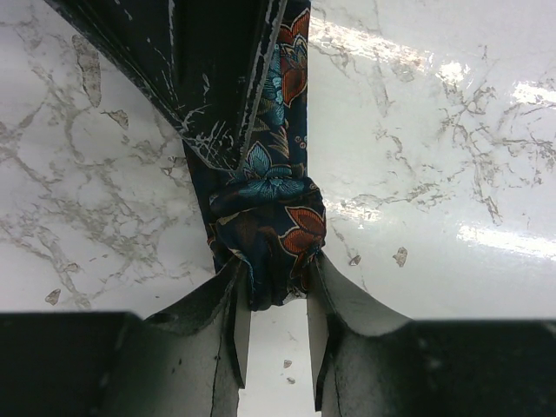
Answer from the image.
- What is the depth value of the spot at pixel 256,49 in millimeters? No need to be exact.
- Relative to the camera, the spot at pixel 256,49 sits at a depth of 85 mm.
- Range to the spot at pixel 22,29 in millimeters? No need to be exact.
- The spot at pixel 22,29 sits 130 mm from the camera.
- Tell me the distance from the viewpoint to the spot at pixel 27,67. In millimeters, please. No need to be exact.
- The range from the camera to the spot at pixel 27,67 is 134 mm.
